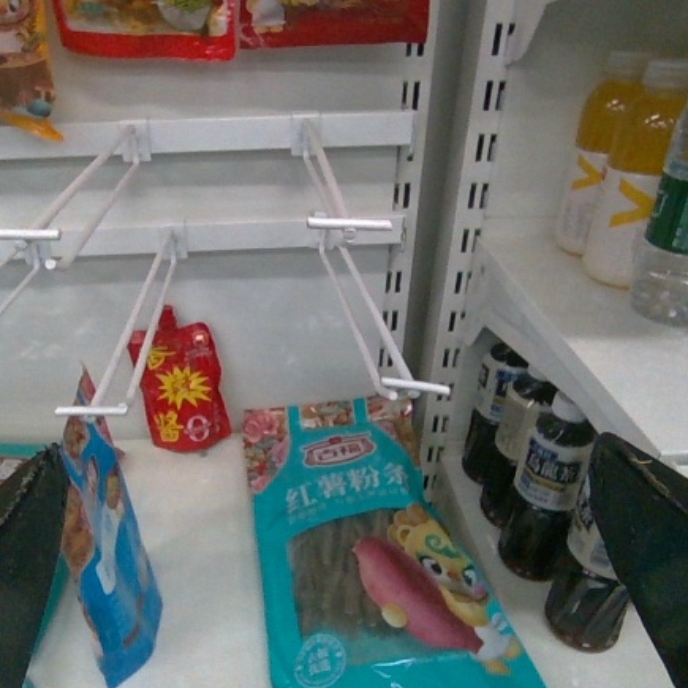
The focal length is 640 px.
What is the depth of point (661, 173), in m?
0.483
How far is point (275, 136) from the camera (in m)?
0.564
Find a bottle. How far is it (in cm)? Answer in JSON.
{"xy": [641, 139], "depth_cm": 48.9}
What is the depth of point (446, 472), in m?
0.780
